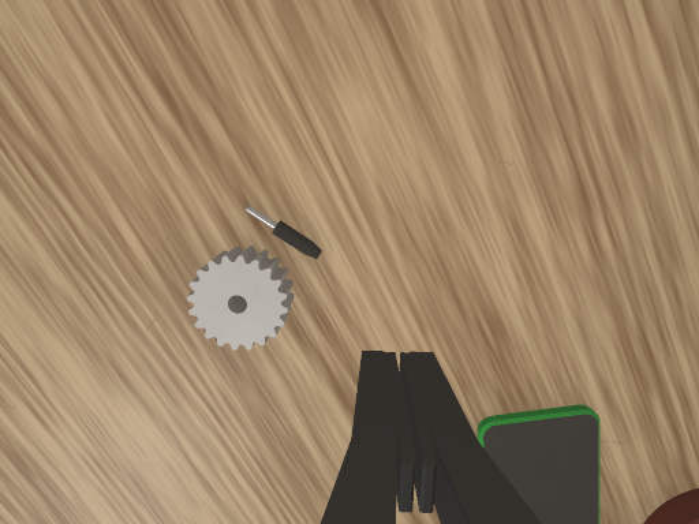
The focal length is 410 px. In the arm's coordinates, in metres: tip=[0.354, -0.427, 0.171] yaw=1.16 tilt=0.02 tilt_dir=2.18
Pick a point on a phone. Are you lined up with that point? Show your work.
Phone: at (549, 460)
Where the gripper would land: (372, 249)
Error right in the picture ≈ 0.111 m
Error up in the picture ≈ -0.129 m
Picture right, in the arm's axes = (cos(yaw), sin(yaw)) = (cos(1.16), sin(1.16)) = (0.399, 0.917)
Picture up, in the arm's axes = (-sin(yaw), cos(yaw)) = (-0.917, 0.399)
Move = error right · picture right + error up · picture up = 0.111 · (0.399, 0.917) + (-0.129) · (-0.917, 0.399) = (0.163, 0.050) m
Target = tip + move = (0.354, -0.427) + (0.163, 0.050) = (0.517, -0.377) m
Distance to move = √(0.163² + 0.050²) = 0.170 m
Lined up (within 0.02 m)? 0.170 ≥ 0.02, so no
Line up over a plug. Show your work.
Plug: at (288, 234)
Where the gripper would land: (372, 249)
Error right in the picture ≈ -0.044 m
Error up in the picture ≈ 0.009 m
Picture right, in the arm's axes = (cos(yaw), sin(yaw)) = (cos(1.16), sin(1.16)) = (0.399, 0.917)
Picture up, in the arm's axes = (-sin(yaw), cos(yaw)) = (-0.917, 0.399)
Move = error right · picture right + error up · picture up = -0.044 · (0.399, 0.917) + 0.009 · (-0.917, 0.399) = (-0.026, -0.037) m
Target = tip + move = (0.354, -0.427) + (-0.026, -0.037) = (0.328, -0.464) m
Distance to move = √((-0.026)² + (-0.037)²) = 0.045 m
Already lined up (within 0.02 m)? 0.045 ≥ 0.02, so no
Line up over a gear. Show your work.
Gear: at (249, 284)
Where the gripper would land: (372, 249)
Error right in the picture ≈ -0.063 m
Error up in the picture ≈ -0.014 m
Picture right, in the arm's axes = (cos(yaw), sin(yaw)) = (cos(1.16), sin(1.16)) = (0.399, 0.917)
Picture up, in the arm's axes = (-sin(yaw), cos(yaw)) = (-0.917, 0.399)
Move = error right · picture right + error up · picture up = -0.063 · (0.399, 0.917) + (-0.014) · (-0.917, 0.399) = (-0.012, -0.063) m
Target = tip + move = (0.354, -0.427) + (-0.012, -0.063) = (0.342, -0.490) m
Distance to move = √((-0.012)² + (-0.063)²) = 0.064 m
Already lined up (within 0.02 m)? 0.064 ≥ 0.02, so no
